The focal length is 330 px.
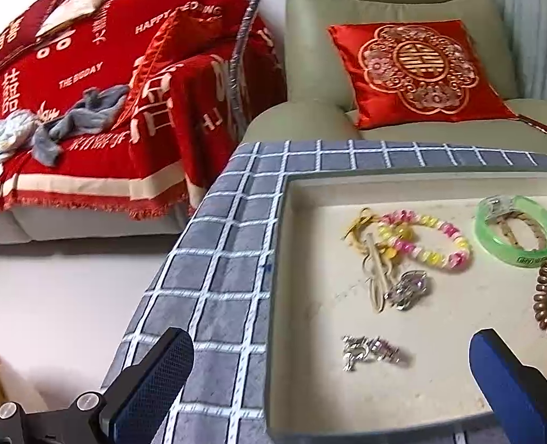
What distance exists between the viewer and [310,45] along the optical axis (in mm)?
903

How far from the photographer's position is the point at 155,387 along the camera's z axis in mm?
84

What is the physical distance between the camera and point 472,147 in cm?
35.5

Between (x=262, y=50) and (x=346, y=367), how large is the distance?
1283mm

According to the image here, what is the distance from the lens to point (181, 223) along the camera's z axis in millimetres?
975

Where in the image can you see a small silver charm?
[371,351]

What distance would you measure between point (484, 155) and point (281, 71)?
113.9cm

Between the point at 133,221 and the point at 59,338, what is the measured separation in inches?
19.47

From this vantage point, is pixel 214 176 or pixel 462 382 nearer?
pixel 462 382

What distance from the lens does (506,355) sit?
0.075 m

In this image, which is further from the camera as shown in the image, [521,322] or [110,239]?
[110,239]

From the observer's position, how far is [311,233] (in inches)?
10.36

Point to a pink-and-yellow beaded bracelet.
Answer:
[428,237]

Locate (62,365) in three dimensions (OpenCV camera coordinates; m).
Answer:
(-0.691, 0.432, 0.834)

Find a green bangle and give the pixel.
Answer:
[517, 224]

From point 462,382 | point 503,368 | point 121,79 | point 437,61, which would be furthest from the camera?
point 121,79

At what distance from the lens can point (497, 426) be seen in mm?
117

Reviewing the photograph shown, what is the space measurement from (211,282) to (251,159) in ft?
0.633

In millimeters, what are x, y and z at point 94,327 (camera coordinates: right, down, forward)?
(-601, 328, 944)

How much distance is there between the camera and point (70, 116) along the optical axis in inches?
37.17
